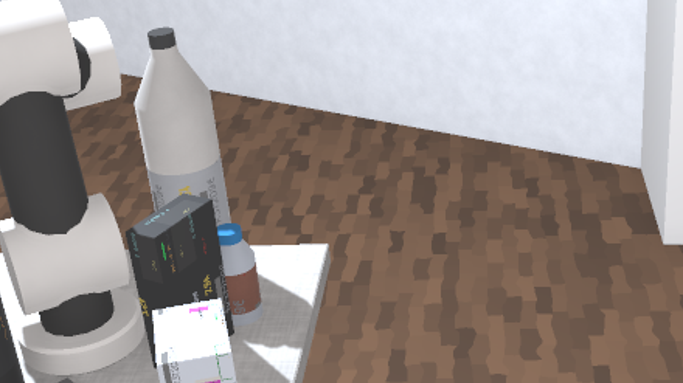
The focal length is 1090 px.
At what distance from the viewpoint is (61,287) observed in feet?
3.746

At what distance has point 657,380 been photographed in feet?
8.151

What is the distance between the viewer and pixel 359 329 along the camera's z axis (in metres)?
2.782

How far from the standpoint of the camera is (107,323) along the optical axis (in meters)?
1.200

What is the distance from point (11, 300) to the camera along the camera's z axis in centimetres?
133.7

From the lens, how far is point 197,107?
1.229m

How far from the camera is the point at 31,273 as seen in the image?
1121 millimetres

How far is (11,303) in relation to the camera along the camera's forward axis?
1.330 m
